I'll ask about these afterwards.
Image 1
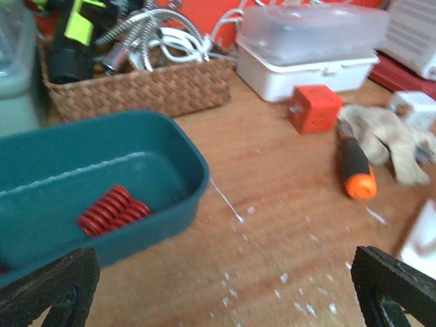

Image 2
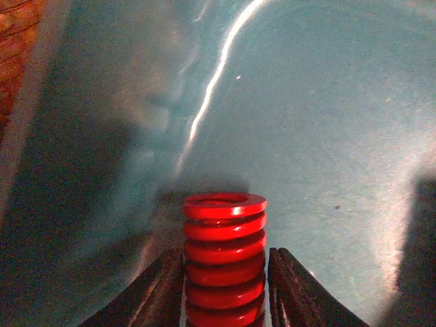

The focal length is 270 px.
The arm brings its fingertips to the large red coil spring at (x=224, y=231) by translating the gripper 0.000 meters to the right, 0.018 meters up and 0.007 meters back.
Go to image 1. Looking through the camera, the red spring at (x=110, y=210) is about 0.261 meters away.
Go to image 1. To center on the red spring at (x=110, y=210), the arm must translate left.
